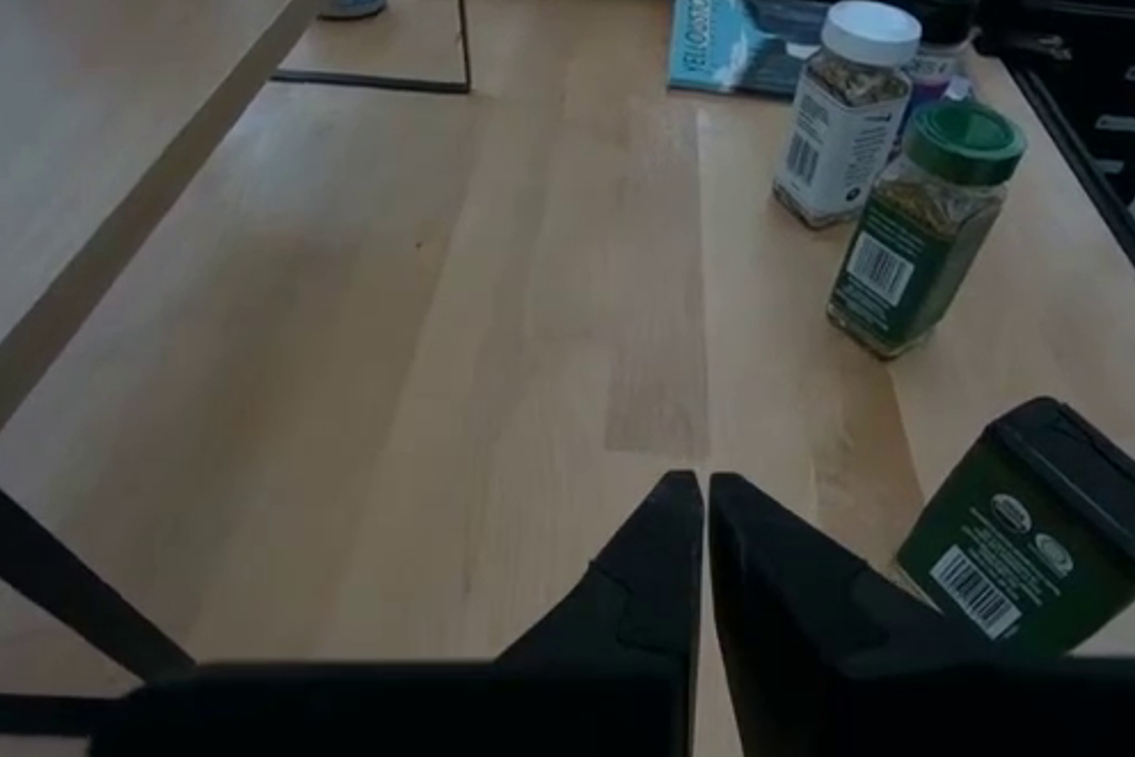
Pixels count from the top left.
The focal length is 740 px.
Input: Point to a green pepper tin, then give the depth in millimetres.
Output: (1046,522), 211 millimetres
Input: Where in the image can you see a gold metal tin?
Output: No gold metal tin in this image.
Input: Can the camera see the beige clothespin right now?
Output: Nope.
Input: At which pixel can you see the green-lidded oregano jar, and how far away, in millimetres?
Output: (925,222), 296 millimetres
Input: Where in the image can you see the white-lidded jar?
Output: (845,110)
